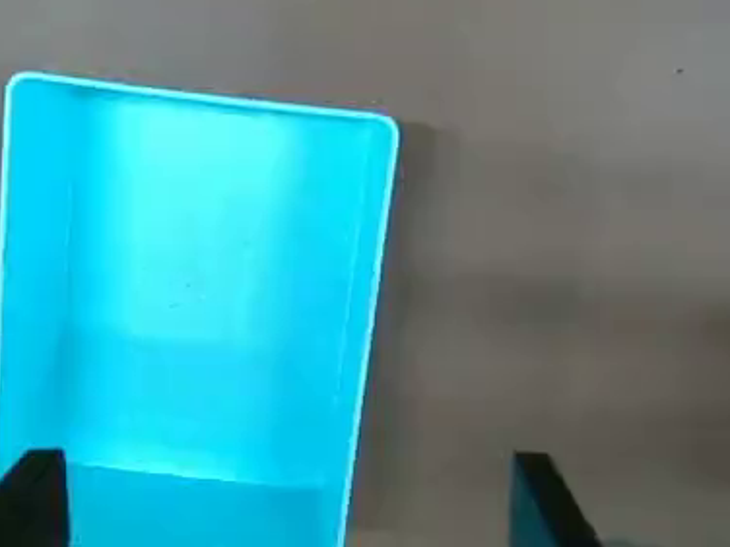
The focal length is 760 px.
fingertip distance (the blue tray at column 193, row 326)	444 millimeters
